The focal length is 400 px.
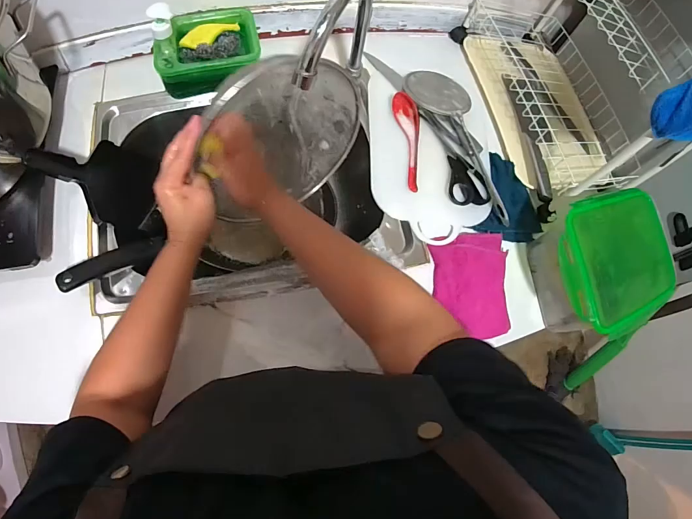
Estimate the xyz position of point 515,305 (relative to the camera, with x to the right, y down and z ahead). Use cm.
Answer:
(25.7, 7.3, 56.4)

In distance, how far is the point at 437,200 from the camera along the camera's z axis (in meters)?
0.574

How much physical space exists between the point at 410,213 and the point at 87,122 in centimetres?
52.7

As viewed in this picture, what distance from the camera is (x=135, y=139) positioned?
1.736 ft

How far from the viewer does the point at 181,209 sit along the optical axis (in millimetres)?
388

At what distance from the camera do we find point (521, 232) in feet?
1.947

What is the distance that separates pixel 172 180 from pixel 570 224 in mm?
479

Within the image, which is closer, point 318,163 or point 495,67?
point 318,163

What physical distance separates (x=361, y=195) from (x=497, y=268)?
270 mm

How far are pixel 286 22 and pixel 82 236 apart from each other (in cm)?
47.6

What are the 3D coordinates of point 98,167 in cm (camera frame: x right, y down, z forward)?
(-35.2, -12.5, 48.0)

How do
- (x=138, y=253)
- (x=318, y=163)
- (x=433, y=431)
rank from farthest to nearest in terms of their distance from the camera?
(x=318, y=163) > (x=138, y=253) > (x=433, y=431)

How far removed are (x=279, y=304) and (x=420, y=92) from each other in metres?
0.392

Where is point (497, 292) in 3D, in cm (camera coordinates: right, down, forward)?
(22.4, 5.3, 55.9)

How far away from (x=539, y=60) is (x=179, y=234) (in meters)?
0.809

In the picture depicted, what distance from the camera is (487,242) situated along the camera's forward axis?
0.578 m

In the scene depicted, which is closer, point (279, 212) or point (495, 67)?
point (279, 212)

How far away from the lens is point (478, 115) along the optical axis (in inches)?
24.77

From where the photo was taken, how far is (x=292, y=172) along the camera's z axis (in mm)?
571

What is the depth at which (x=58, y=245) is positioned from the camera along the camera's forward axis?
1.497ft

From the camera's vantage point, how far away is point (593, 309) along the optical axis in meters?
0.432

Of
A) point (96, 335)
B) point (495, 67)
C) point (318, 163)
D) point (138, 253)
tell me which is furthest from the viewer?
point (495, 67)

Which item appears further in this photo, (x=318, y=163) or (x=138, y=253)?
(x=318, y=163)
